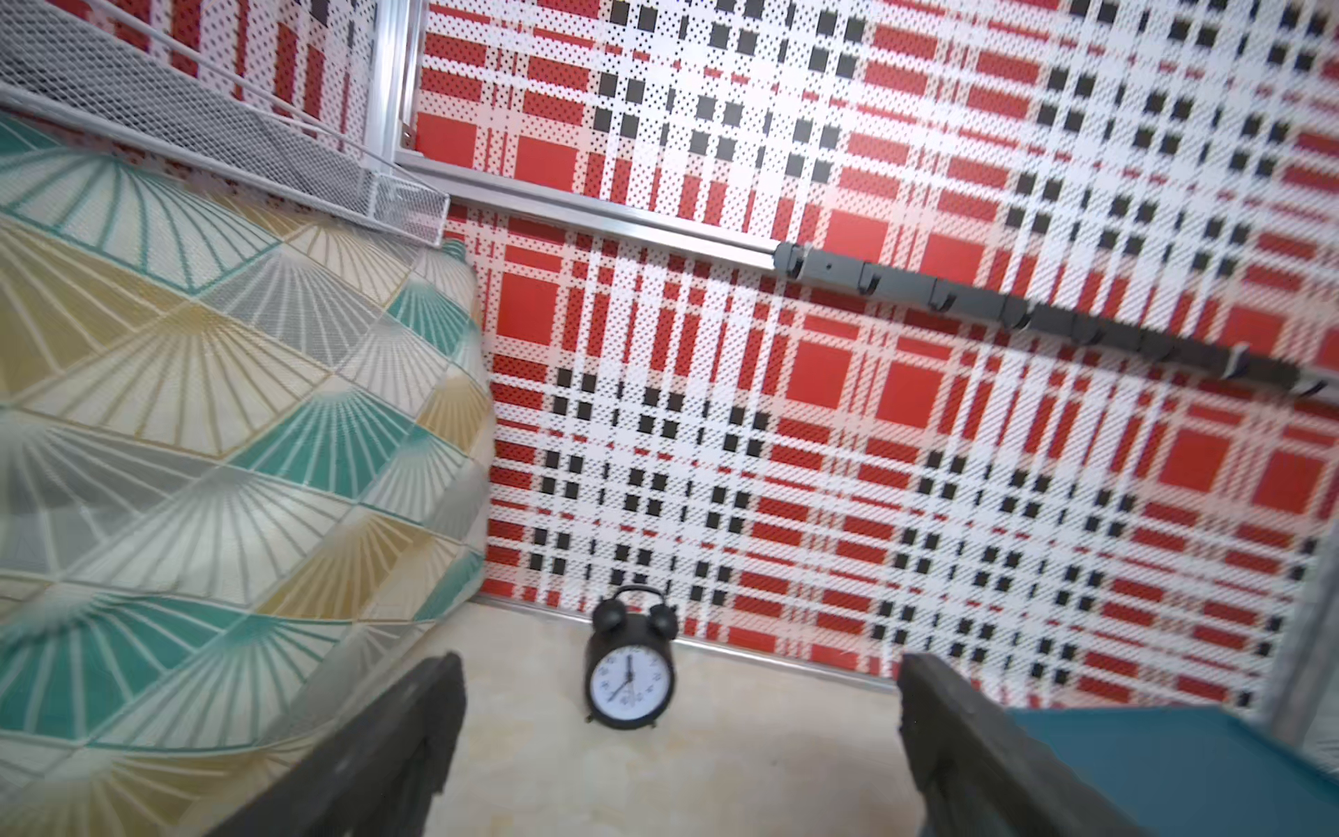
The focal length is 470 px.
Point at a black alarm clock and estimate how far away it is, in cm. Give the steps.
Pixel: (630, 678)
Edges: (585, 655), (673, 658)
Apparent size = sqrt((673 - 585)**2 + (658 - 655)**2) = 88 px
Physical size ~ 8.1 cm
Depth = focal length * physical size / apparent size = 470 * 8.1 / 88 = 43.3 cm
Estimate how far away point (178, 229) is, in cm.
23.7
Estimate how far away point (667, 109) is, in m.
0.526
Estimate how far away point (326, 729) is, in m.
0.337
